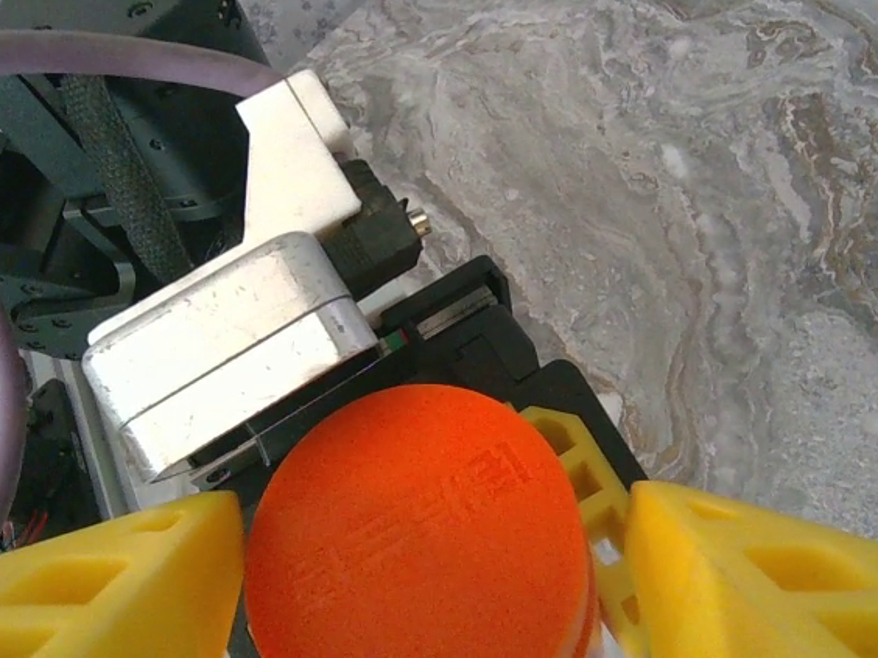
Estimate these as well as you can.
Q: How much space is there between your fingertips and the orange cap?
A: 0.011 m
